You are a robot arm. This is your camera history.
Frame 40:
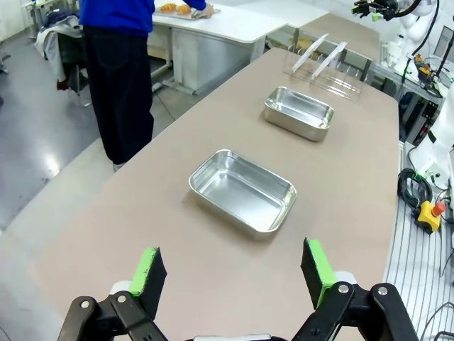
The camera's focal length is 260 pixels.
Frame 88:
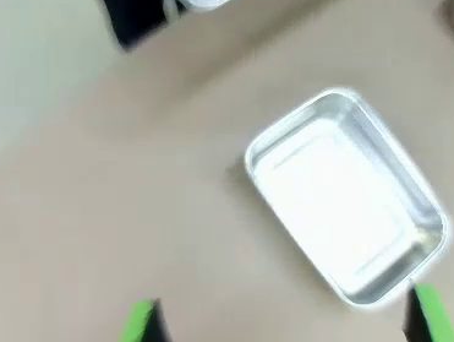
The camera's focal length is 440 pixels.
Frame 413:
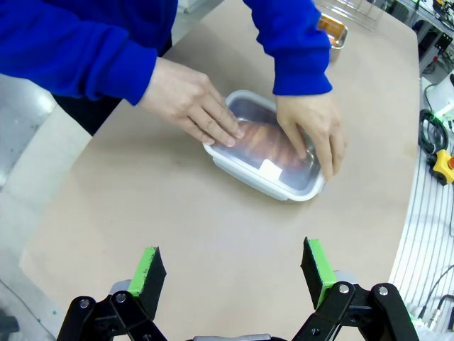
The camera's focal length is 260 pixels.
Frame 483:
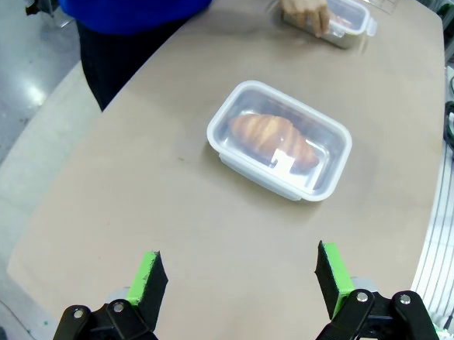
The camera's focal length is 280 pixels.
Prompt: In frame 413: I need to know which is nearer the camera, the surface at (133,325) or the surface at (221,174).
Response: the surface at (133,325)

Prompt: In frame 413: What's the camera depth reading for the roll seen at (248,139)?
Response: 41 cm

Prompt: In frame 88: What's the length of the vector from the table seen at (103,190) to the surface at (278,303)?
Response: 20 cm

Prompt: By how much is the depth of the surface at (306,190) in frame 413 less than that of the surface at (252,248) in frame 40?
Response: 7 cm

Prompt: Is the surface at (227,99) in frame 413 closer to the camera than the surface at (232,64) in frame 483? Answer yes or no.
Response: yes

